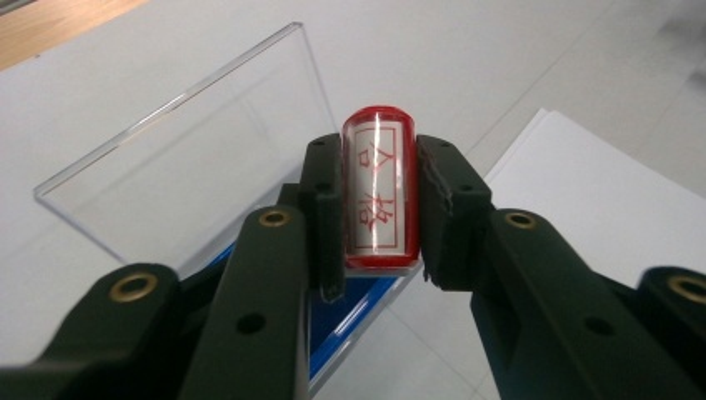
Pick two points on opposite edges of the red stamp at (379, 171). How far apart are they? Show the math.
Actual size ≈ 4.6 cm
Edges: (377, 107), (382, 267)
Size in pixels = √((382 - 377)² + (267 - 107)²) = 160 px
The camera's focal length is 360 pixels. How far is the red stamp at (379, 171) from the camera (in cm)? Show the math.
Depth = focal length × actual size / size in pixels = 360 × 4.6 / 160 = 10.3 cm
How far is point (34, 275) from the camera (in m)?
0.206
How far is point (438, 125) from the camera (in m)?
0.272
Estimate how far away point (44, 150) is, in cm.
24.4
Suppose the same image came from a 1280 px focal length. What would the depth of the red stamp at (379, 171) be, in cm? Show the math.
Depth = focal length × actual size / size in pixels = 1280 × 4.6 / 160 = 36.8 cm
